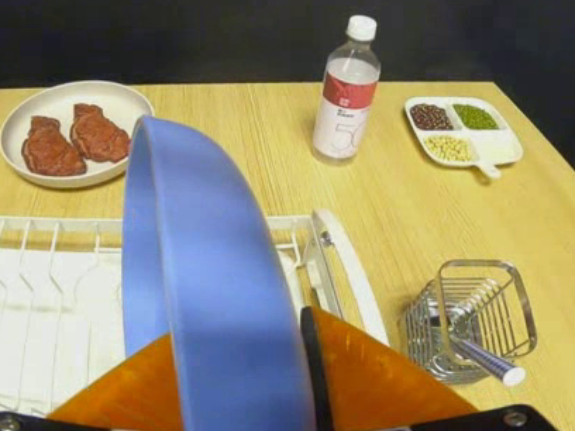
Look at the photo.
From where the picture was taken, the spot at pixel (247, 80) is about 725 mm away.
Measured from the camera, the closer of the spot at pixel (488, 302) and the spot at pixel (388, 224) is the spot at pixel (488, 302).
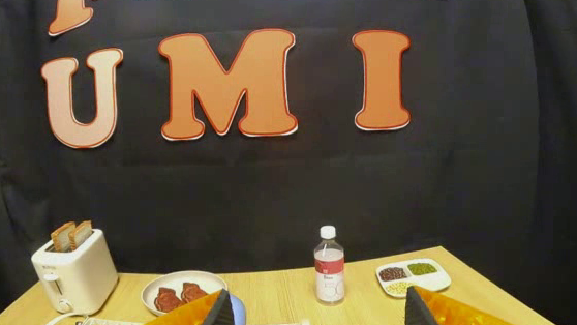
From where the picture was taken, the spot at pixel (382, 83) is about 837 mm away.
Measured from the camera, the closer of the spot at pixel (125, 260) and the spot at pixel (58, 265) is the spot at pixel (58, 265).
